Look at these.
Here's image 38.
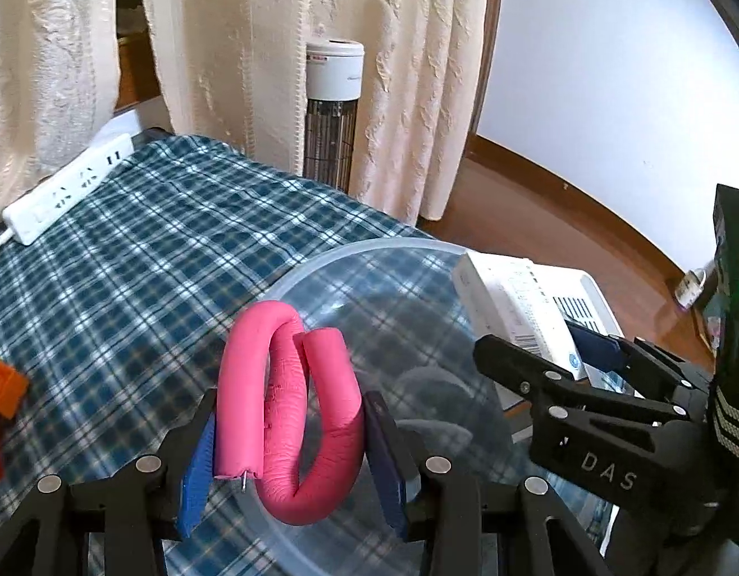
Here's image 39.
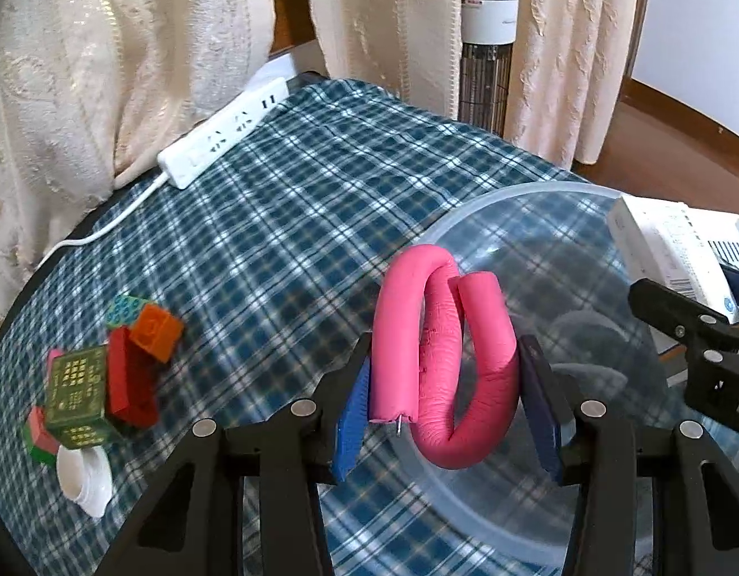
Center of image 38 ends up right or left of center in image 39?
right
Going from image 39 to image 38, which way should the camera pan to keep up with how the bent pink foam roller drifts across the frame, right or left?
left
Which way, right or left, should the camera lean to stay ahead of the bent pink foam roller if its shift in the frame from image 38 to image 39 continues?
right
